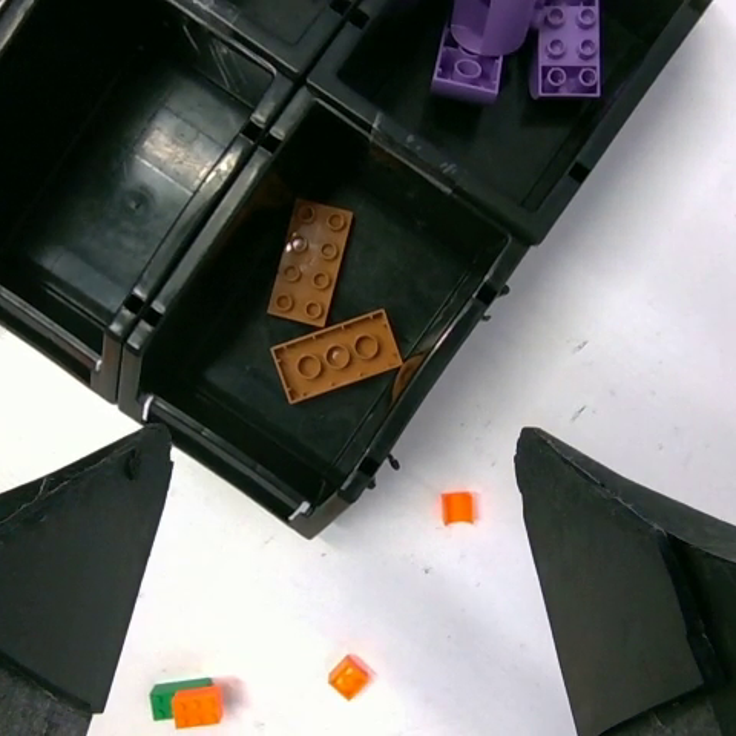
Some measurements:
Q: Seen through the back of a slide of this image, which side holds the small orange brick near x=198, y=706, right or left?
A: right
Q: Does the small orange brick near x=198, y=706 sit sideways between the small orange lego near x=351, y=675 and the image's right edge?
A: no
